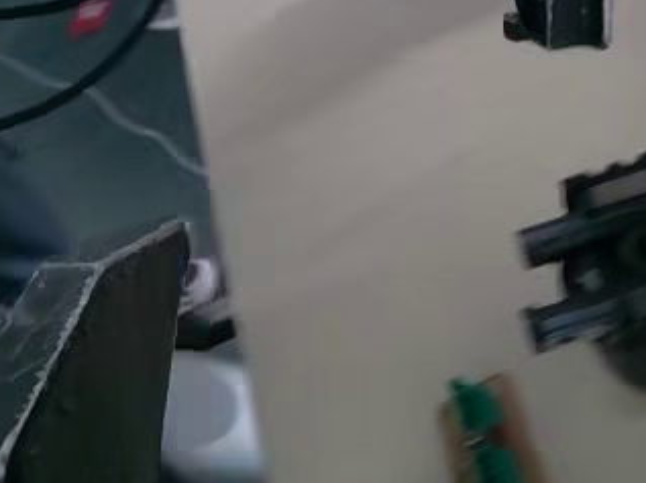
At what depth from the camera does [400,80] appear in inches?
15.09

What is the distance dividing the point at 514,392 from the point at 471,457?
1.14 inches

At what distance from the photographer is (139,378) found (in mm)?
87

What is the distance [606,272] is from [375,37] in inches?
8.59

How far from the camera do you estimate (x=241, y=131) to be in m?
0.411

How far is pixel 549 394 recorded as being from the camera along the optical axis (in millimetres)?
279

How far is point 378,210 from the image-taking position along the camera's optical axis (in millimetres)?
350

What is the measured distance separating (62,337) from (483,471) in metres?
0.217

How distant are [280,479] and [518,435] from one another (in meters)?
0.090

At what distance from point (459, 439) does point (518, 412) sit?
0.075 ft

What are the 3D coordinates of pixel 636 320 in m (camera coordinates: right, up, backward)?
(0.085, -0.022, -0.213)

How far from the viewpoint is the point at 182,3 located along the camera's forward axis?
0.485 meters

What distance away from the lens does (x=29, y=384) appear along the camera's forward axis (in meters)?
0.068

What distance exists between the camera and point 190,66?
454 millimetres

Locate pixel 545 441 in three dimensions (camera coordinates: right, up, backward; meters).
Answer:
(0.075, -0.067, -0.272)

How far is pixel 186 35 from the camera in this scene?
46.9 centimetres

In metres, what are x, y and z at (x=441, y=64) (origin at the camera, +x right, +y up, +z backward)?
(0.057, 0.085, -0.378)
